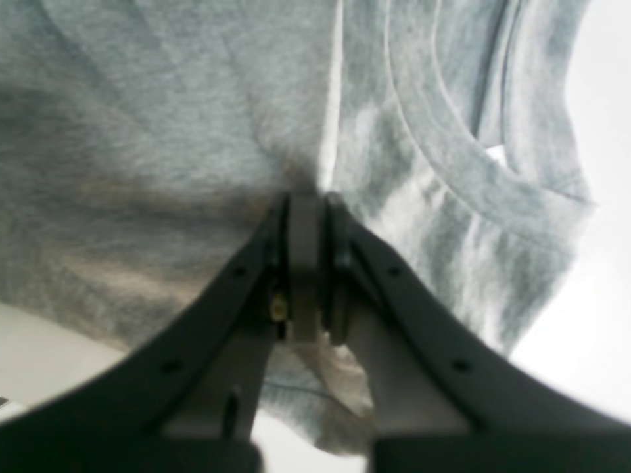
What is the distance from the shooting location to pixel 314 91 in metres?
0.12

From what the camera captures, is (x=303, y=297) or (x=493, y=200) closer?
(x=303, y=297)

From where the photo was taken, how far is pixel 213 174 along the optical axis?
127 mm

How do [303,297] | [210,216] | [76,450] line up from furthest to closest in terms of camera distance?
[210,216] → [303,297] → [76,450]

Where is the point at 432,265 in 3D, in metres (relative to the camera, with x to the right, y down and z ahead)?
(0.045, 0.011, 0.137)

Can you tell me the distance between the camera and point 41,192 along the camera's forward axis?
0.13 meters

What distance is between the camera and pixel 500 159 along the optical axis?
132 mm

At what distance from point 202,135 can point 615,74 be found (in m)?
0.17

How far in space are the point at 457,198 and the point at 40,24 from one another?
0.512 feet

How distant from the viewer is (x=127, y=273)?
0.14 m

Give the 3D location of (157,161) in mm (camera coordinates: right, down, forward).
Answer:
(-55, -26, 126)

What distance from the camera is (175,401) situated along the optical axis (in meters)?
0.05

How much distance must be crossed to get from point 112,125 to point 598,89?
0.19 meters

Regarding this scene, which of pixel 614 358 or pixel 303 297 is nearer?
pixel 303 297

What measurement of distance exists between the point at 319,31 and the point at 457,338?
0.10 meters

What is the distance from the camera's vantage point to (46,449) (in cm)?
4.1

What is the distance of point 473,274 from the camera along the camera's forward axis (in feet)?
0.45

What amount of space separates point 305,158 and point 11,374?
0.558ft

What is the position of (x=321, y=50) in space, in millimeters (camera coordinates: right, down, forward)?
(2, -62, 120)

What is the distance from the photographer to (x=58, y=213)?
0.430ft

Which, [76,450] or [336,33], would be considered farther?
[336,33]

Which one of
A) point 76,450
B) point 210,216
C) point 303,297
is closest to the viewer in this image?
point 76,450

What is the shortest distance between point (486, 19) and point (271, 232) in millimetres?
108
